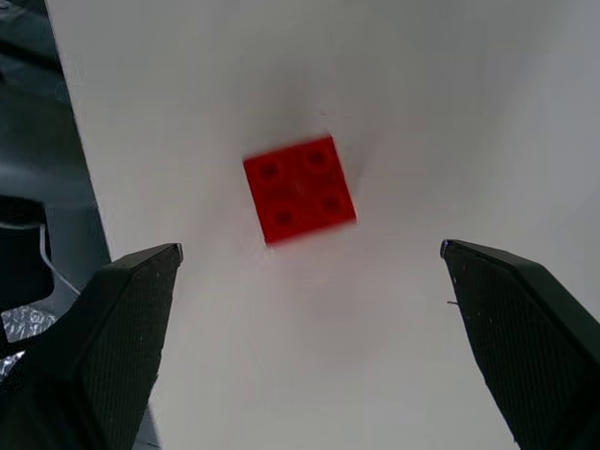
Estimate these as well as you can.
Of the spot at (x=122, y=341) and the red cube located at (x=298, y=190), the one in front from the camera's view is the spot at (x=122, y=341).
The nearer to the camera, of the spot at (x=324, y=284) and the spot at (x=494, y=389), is the spot at (x=494, y=389).
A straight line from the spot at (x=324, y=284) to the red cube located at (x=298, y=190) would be 4.6 cm long.
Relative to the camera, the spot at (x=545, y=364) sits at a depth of 6.5 cm.
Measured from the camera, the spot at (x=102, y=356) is 6.1 cm away.
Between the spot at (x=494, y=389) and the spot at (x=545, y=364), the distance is 1.8 cm.
